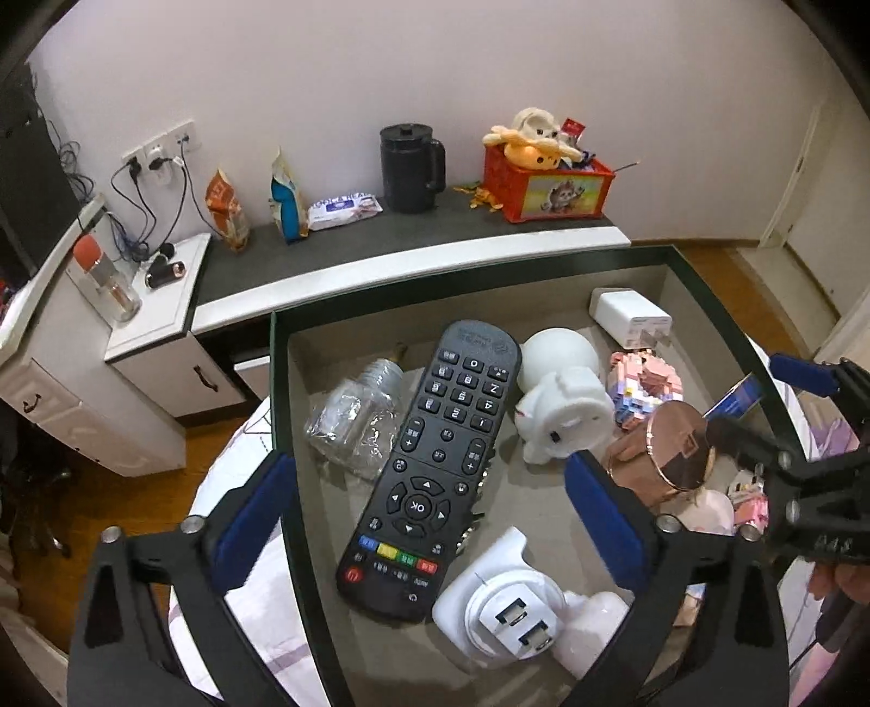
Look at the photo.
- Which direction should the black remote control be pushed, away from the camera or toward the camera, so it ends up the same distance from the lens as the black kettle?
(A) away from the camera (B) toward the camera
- (A)
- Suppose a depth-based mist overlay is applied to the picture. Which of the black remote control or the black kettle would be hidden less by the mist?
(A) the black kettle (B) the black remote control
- (B)
